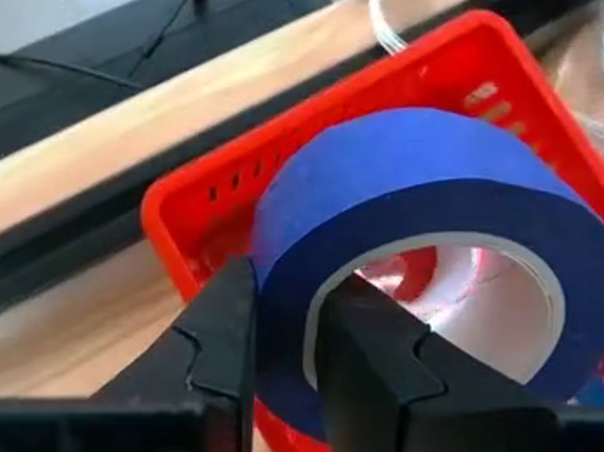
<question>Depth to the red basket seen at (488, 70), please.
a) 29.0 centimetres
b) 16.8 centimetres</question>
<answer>b)</answer>
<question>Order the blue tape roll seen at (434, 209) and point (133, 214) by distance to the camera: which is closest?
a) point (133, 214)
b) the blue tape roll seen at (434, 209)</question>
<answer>b)</answer>
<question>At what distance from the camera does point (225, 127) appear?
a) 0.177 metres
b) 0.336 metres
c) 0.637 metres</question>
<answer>a)</answer>
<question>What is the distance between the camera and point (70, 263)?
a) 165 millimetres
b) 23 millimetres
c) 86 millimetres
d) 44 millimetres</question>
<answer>a)</answer>
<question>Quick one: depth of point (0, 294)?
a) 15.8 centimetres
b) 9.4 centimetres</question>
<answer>a)</answer>
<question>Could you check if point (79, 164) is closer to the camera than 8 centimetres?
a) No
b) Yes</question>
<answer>a)</answer>
